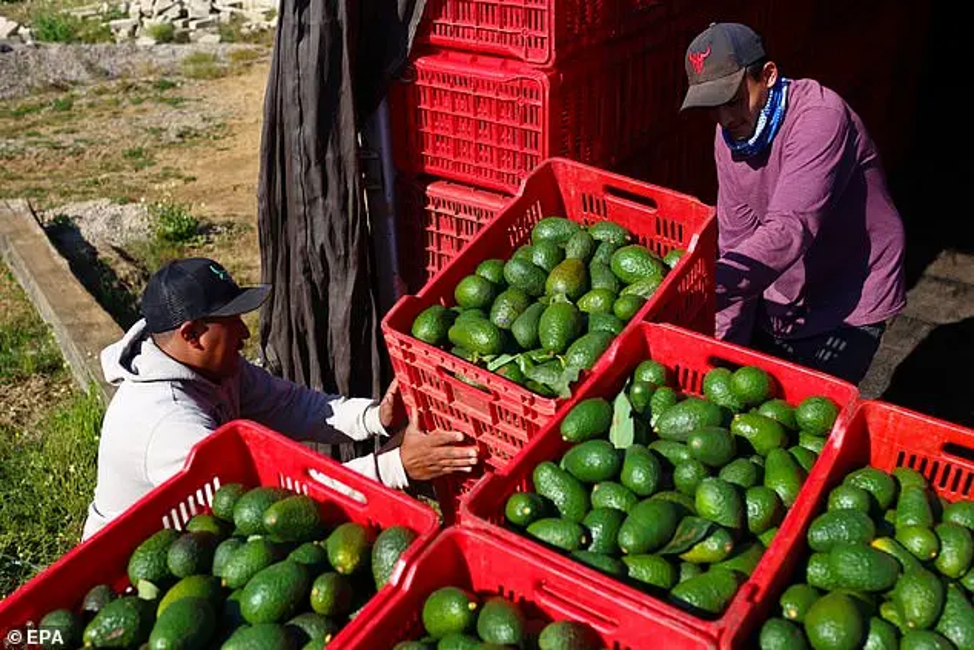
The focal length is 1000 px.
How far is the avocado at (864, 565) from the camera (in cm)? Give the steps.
Edge pixels: (828, 560), (900, 572)
Real span ≈ 15.9 cm
Span in the image = √((900 - 828)² + (572 - 560)²) = 73 px
Depth = focal length × real span / span in the image = 1000 × 15.9 / 73 = 217.8 cm
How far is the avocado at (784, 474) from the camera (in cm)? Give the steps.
Edge pixels: (765, 458), (799, 492)
Real span ≈ 11.9 cm
Span in the image = √((799 - 765)² + (492 - 458)²) = 48 px
Depth = focal length × real span / span in the image = 1000 × 11.9 / 48 = 247.9 cm
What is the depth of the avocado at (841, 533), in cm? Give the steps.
Edge pixels: (806, 536), (874, 522)
Real span ≈ 15.7 cm
Span in the image = √((874 - 806)² + (536 - 522)²) = 69 px
Depth = focal length × real span / span in the image = 1000 × 15.7 / 69 = 227.5 cm
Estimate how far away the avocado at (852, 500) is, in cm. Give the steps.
Edge pixels: (828, 496), (872, 500)
Real span ≈ 10.4 cm
Span in the image = √((872 - 828)² + (500 - 496)²) = 44 px
Depth = focal length × real span / span in the image = 1000 × 10.4 / 44 = 236.4 cm
